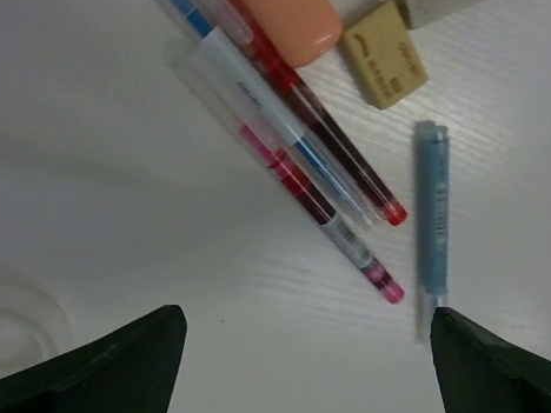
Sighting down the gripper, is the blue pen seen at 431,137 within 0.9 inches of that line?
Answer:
No
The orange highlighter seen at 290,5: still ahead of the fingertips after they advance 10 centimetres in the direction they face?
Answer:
No
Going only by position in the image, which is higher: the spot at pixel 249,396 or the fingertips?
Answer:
The fingertips
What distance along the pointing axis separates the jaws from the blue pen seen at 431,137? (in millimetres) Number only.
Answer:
81
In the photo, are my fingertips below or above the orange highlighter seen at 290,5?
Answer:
Below
